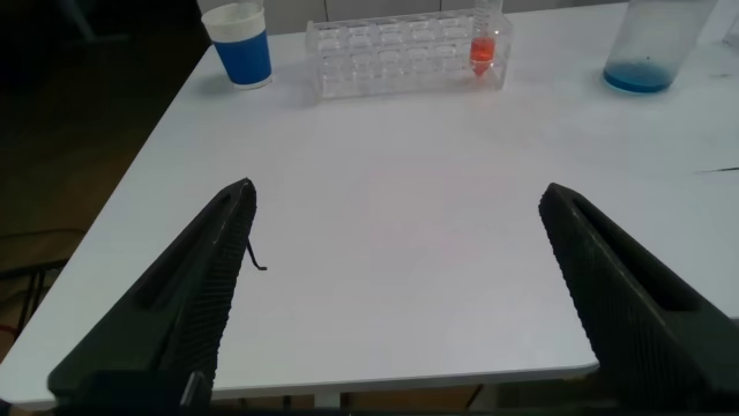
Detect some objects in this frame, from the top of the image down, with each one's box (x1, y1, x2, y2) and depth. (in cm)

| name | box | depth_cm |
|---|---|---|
| clear plastic cup | [604, 0, 716, 94] | 38.3 |
| tube with red liquid | [470, 0, 501, 76] | 43.8 |
| clear plastic tube rack | [306, 0, 513, 98] | 43.6 |
| blue and white paper cup | [202, 1, 271, 89] | 45.3 |

